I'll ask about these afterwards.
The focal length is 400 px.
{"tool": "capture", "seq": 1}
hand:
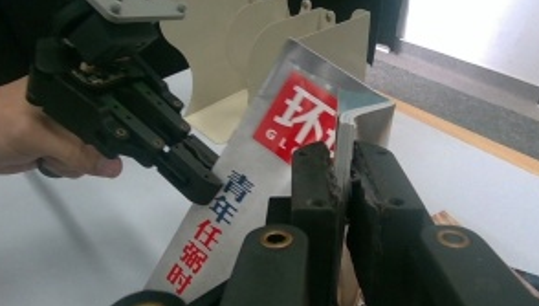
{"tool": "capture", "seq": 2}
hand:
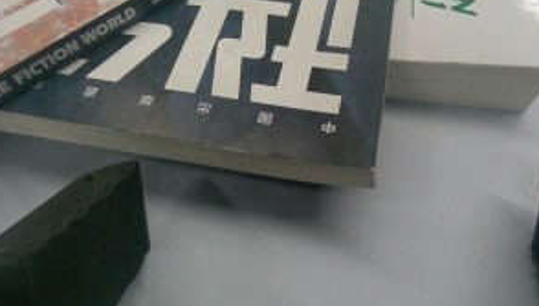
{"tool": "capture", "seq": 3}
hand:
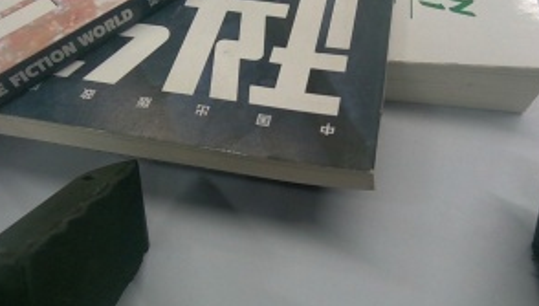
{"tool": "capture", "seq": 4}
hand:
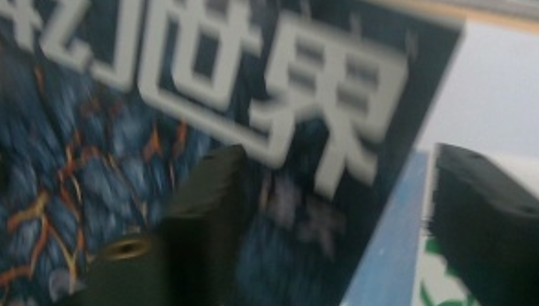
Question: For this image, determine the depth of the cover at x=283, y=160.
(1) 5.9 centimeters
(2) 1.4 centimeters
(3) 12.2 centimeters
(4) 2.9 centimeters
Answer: (3)

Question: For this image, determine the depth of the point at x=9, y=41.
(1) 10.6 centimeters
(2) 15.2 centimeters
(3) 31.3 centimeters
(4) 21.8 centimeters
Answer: (2)

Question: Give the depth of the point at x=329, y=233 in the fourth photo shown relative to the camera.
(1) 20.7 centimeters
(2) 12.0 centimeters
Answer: (2)

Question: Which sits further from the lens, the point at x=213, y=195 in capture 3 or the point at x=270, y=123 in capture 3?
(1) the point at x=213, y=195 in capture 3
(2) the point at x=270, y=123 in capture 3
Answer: (1)

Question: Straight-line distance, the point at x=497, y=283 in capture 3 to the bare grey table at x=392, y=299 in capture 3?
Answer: 2.5 centimeters

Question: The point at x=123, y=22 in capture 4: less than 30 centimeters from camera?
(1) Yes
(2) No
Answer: (1)

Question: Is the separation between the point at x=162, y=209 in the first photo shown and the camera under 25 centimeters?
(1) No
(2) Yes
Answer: (1)

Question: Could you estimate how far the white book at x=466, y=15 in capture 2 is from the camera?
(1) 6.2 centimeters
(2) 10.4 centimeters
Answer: (2)

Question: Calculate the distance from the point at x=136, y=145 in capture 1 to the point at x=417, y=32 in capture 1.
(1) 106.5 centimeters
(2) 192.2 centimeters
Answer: (2)

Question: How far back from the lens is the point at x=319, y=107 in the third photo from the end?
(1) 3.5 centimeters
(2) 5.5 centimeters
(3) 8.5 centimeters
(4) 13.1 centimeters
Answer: (3)

